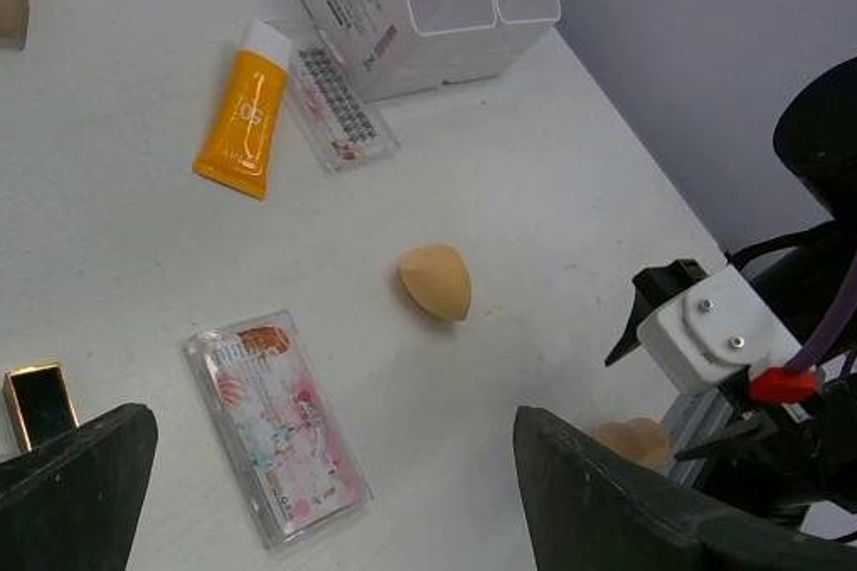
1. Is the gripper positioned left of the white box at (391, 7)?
Yes.
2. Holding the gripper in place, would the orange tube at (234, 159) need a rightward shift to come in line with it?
Yes.
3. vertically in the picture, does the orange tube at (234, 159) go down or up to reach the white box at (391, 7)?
up
